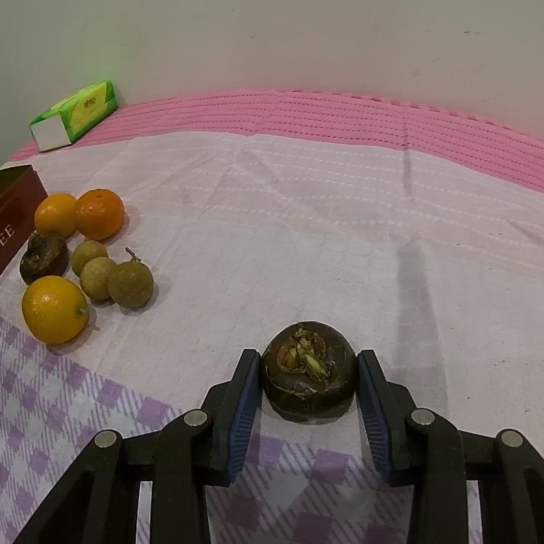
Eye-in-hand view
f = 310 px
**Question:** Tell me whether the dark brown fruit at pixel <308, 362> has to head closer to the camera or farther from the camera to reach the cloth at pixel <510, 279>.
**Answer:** Farther.

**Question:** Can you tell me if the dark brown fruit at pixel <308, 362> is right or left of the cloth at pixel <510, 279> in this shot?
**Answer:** Left.

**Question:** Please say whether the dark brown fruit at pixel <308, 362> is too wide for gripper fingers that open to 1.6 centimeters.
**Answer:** Yes.

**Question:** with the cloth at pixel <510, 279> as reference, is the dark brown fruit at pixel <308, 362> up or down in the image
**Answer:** Down.

